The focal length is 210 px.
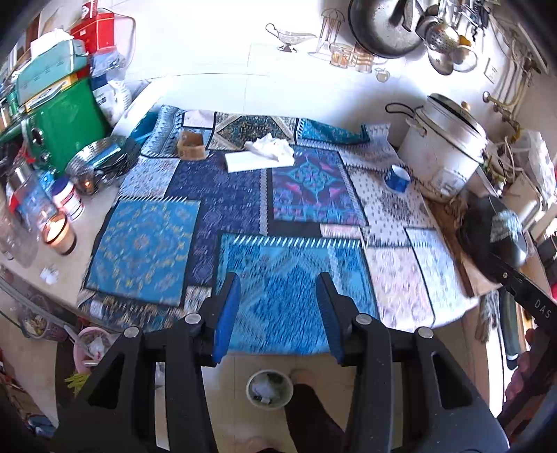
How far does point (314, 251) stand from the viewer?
0.36 meters

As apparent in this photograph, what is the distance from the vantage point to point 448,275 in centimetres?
34.7

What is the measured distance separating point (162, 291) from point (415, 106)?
817 millimetres

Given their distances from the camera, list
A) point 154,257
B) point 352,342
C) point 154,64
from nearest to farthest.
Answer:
point 352,342
point 154,257
point 154,64

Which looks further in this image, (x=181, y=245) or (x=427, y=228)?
(x=427, y=228)

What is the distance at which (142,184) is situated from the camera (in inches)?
15.88

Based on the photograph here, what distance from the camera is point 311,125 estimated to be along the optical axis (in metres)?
0.59

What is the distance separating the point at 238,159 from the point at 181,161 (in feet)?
0.47

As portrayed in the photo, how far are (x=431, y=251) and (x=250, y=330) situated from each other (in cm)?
40.4

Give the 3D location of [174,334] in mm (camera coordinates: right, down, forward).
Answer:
(-40, 42, 68)

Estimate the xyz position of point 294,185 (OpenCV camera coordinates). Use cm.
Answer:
(3.5, -8.9, 46.5)

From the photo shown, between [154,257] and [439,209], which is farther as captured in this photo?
[439,209]

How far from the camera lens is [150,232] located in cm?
33.4

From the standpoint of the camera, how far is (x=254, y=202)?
0.41 meters

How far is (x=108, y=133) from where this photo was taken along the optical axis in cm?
39.9

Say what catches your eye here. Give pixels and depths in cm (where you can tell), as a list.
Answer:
- white trash bin (269,388): 65.8 cm
- blue cup (398,178): 48.6 cm
- crumpled white tissue (269,147): 48.7 cm
- small brown cardboard box (190,144): 48.6 cm
- green box (59,129)
- candle (59,237)

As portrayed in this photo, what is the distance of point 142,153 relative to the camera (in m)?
0.45

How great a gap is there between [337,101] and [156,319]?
25.98 inches
